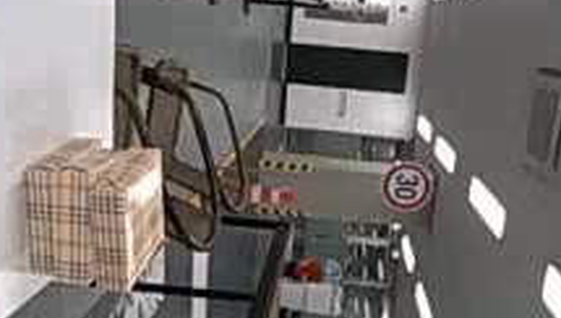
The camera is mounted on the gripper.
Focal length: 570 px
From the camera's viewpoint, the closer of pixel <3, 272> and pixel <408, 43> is pixel <3, 272>.
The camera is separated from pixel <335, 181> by eight hundred six centimetres.
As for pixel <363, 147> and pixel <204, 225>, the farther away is pixel <363, 147>.
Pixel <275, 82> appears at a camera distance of nine hundred fifty-one centimetres.
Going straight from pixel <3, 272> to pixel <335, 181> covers seven hundred sixty-five centimetres.
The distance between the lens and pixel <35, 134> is fifty-two centimetres.
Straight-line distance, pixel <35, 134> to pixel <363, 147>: nine hundred eighty centimetres.
